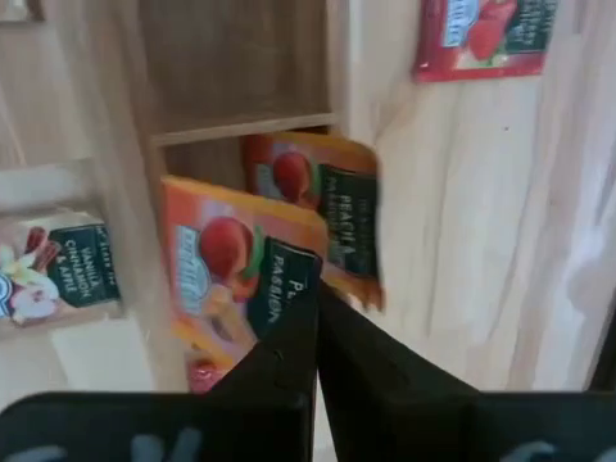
From the look of it, pixel column 249, row 338 is 13.1 cm from the camera.
The distance between the lens and pixel column 408, row 340 is 29.2 cm.
Measured from the camera, pixel column 190, row 81 is 17.4 cm away.
Out of pixel column 190, row 263 and pixel column 353, row 85, closest to the camera is pixel column 190, row 263.
Measured from the camera, pixel column 245, row 102 is 18.4 cm away.
From the viewpoint of this photo, pixel column 537, row 104 is 24.9 cm away.
The actual distance between pixel column 190, row 81 and pixel column 249, row 338 is close to 11.1 cm.
